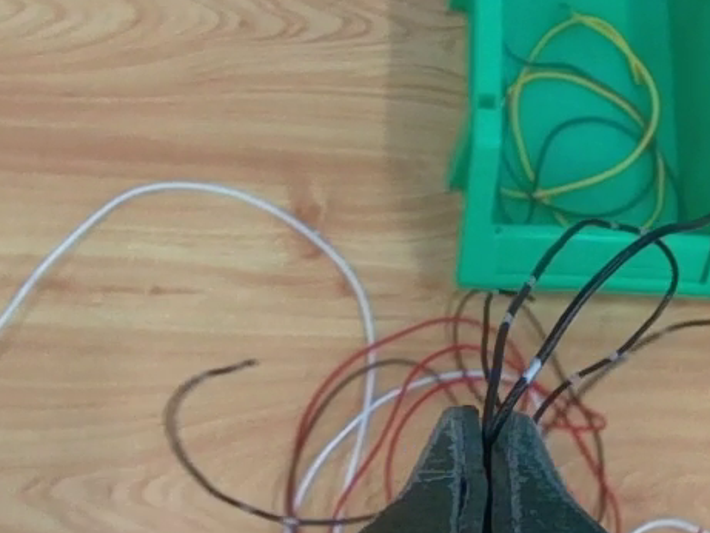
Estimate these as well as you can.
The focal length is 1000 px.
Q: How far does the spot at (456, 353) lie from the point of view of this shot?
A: Roughly 42.2 cm
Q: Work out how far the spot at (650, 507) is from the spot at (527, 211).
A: Roughly 13.8 cm
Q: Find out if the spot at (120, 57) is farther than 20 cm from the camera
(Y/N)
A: Y
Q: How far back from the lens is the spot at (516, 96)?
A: Roughly 45.6 cm
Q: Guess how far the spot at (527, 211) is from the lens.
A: Roughly 43.7 cm
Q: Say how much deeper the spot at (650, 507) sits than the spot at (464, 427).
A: Roughly 27.2 cm
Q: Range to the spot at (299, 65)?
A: Roughly 45.9 cm
